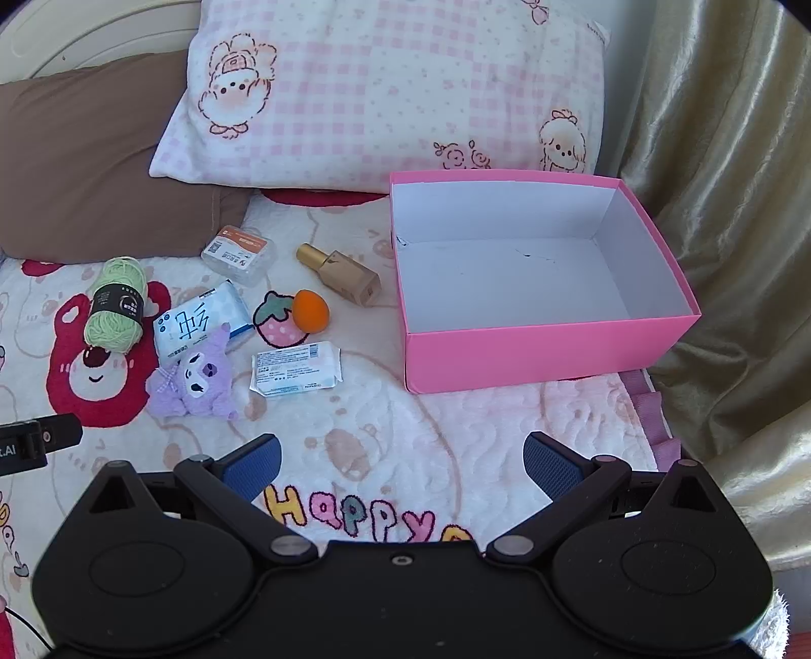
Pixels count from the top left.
the bottle near 342,273 measured width: 4.0 centimetres
the orange ball - width: 3.9 centimetres
far object the pink box vs the purple plush: The pink box
camera depth of the bottle near 342,273: 41.6 centimetres
point-to-point distance the orange ball near 310,312–the bottle near 342,273: 6.6 centimetres
